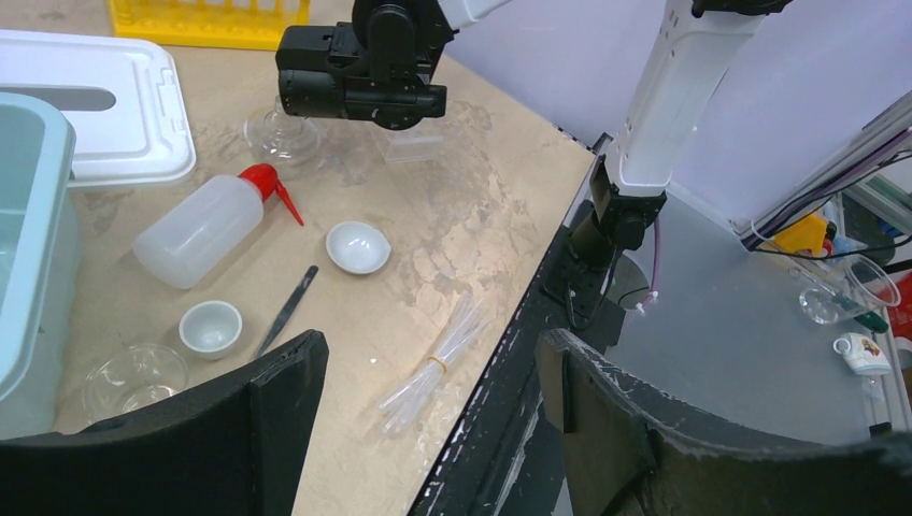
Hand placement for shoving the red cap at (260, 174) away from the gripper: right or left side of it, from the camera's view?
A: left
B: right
B
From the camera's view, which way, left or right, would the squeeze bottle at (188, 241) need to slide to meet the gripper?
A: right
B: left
A
